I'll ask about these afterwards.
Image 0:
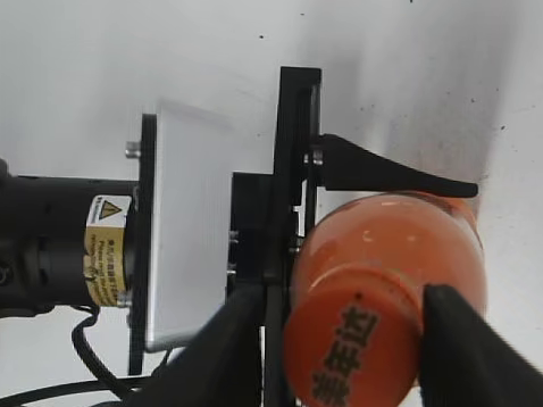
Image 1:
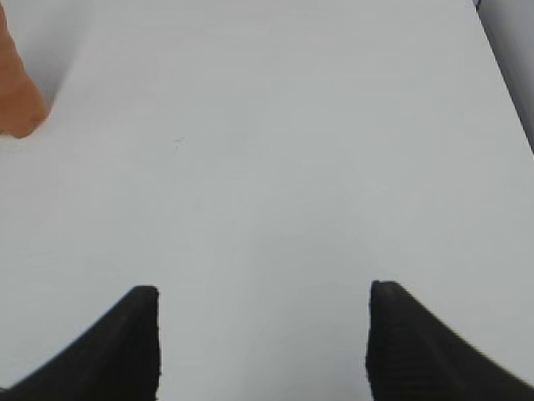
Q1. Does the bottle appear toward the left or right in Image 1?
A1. Left

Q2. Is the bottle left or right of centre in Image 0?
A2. Right

